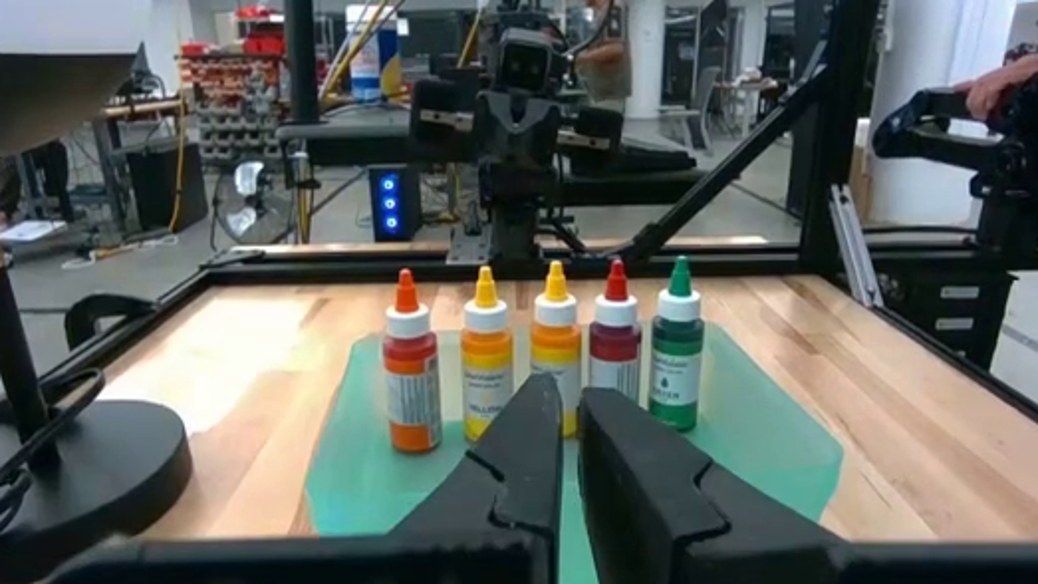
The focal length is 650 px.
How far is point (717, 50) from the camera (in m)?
4.359
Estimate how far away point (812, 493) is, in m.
0.328
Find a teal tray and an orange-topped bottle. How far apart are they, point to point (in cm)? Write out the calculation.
Teal tray: pixel (755, 434), depth ≈ 41.3 cm
Orange-topped bottle: pixel (411, 348), depth ≈ 42.0 cm
Offset across the image ≈ 22.9 cm
Depth offset = 42.0 − 41.3 = 0.7 cm
Distance = √(offset across the image² + depth offset²) = √(22.9² + 0.7²) = 22.9 cm
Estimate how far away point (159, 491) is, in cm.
39.5
